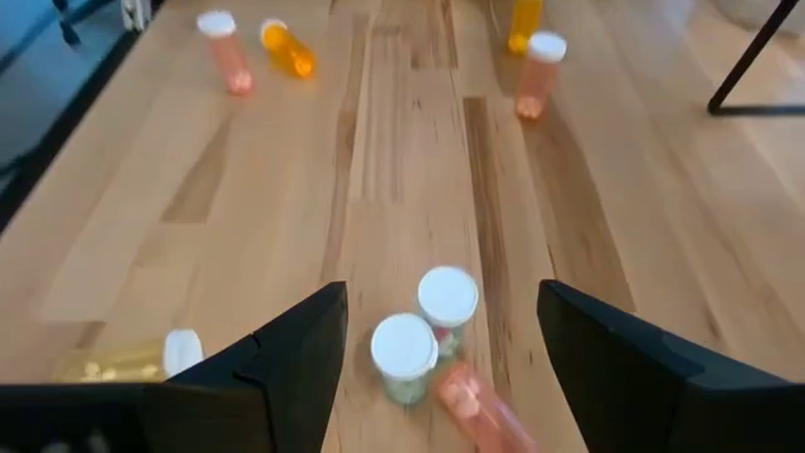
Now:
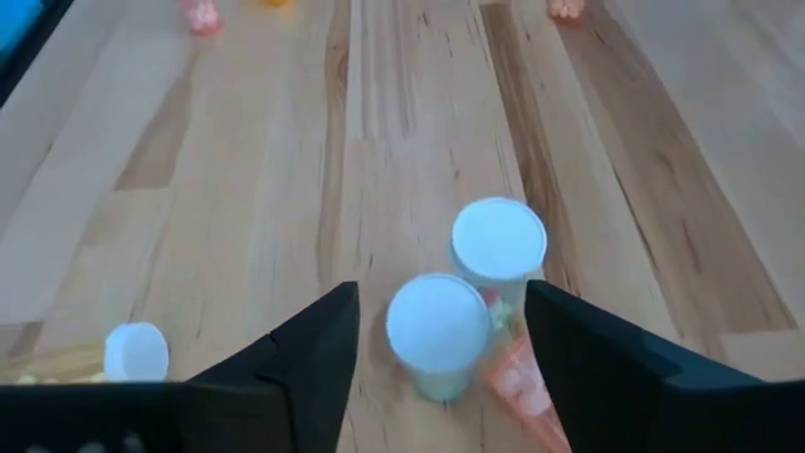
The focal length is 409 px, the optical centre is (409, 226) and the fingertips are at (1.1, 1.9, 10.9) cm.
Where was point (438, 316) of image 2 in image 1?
[405, 343]
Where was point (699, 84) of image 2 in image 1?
[620, 183]
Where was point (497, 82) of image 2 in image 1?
[469, 161]
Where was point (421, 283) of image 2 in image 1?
[396, 319]
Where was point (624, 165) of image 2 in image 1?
[556, 244]
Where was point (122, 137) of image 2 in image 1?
[168, 178]
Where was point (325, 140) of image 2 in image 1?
[332, 197]
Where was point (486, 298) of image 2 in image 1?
[437, 335]
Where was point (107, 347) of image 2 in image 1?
[166, 346]
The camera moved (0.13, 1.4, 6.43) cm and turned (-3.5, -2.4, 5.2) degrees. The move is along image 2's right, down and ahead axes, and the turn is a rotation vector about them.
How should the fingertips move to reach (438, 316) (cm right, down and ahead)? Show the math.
In image 1: (405, 343)
Lens distortion: small
Without the rotation = (405, 343) rotated by (3.5, 2.4, -5.2) degrees = (431, 316)
Parallax in x = 431 - 438 = -7 px, too small to triangulate
Depth ≈ 10.4 cm
Right of the camera = (x - centre x) * depth / focal length = (438 - 409) * 10.4 / 409 = 0.7 cm
Down from the camera = (y - centre y) * depth / focal length = (316 - 226) * 10.4 / 409 = 2.3 cm
Offset = (right, down, depth) - fingertips = (0.7, 2.3, 10.4) - (1.1, 1.9, 10.9) = (-0.4, 0.4, -0.5) cm
Between the fingers? yes
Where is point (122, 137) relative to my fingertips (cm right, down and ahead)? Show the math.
In image 1: (168, 178)
Lens distortion: small
Without the rotation = (168, 178) rotated by (3.5, 2.4, -5.2) degrees = (184, 175)
Parallax in x = 184 - 122 = 62 px
Pixels from centre = 184 - 409 = -225 px
Depth = (focal length * move right - pixels from centre * move ahead) / parallax = (409 * 0.13 - (-225) * 6.43) / 62 = (53.17 - (-1446.75)) / 62 = 1499.92 / 62 = 24.2 cm
Right of the camera ≈ -17.2 cm
Down from the camera ≈ -5.3 cm
Offset = (right, down, depth) - fingertips = (-17.2, -5.3, 24.2) - (1.1, 1.9, 10.9) = (-18.3, -7.2, 13.3) cm
Between the fingers? no
